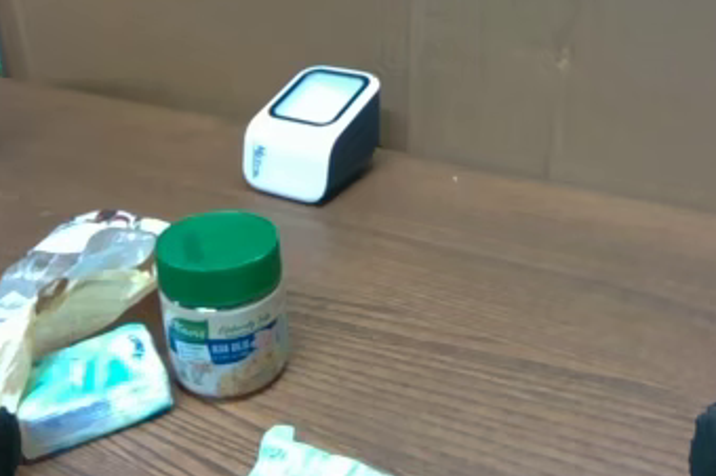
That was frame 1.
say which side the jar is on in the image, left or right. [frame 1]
left
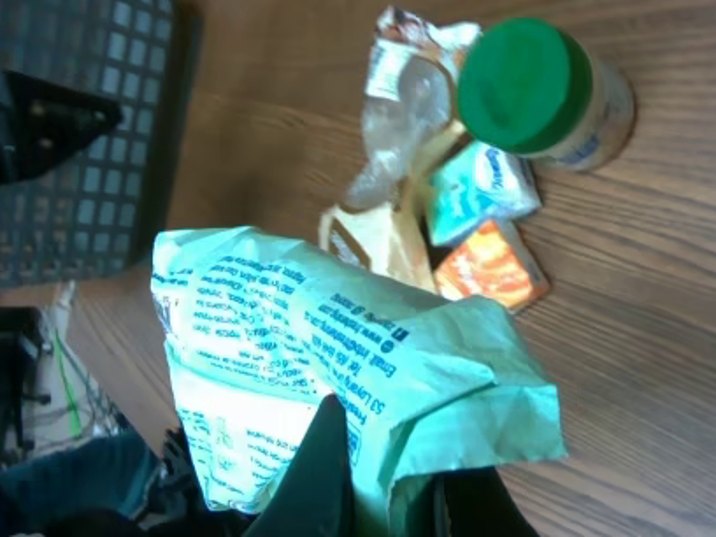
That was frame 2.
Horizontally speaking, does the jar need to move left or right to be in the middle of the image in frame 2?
left
